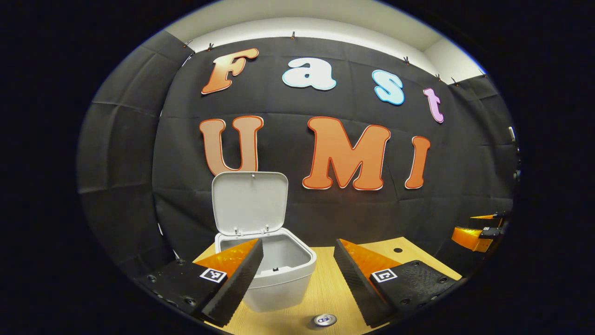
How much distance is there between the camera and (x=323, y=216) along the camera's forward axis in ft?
2.14

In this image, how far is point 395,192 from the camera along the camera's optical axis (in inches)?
24.55

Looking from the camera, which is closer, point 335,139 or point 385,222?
point 335,139

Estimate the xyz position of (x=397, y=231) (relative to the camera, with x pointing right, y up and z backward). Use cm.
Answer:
(60.7, -42.0, -68.8)

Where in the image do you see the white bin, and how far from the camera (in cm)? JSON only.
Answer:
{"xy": [279, 279], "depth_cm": 21.8}

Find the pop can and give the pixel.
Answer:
[324,319]

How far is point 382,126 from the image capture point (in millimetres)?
561

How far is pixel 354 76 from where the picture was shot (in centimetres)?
52.8

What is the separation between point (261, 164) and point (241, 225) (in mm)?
295

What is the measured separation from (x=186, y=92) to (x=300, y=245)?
93.0cm

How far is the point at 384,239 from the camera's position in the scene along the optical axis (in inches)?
27.71

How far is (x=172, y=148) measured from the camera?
0.53m

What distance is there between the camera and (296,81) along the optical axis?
545mm

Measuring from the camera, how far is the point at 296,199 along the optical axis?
2.063 ft

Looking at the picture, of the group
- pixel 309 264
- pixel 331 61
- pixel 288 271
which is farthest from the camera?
pixel 331 61

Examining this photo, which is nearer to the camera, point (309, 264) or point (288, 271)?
point (288, 271)

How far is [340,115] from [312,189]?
14.59 inches

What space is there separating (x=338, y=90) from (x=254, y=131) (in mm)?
413

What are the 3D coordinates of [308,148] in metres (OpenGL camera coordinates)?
(0.042, 0.099, -0.579)
